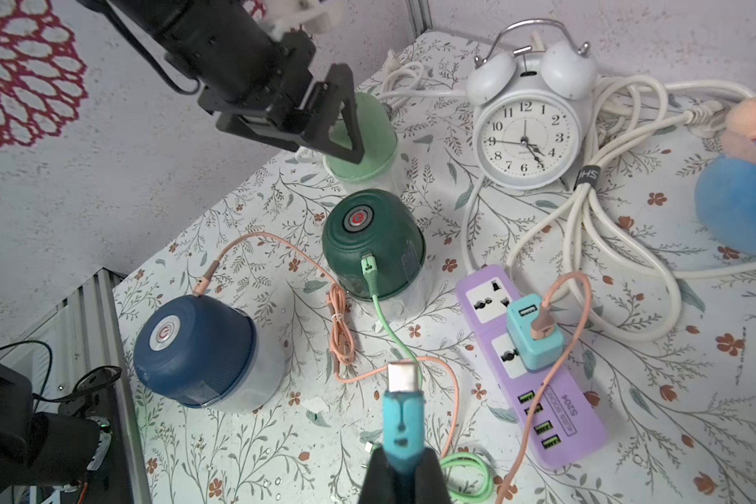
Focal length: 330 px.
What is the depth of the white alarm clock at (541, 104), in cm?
30.4
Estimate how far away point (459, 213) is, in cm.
38.9
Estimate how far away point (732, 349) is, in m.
0.248
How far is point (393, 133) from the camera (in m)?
0.379
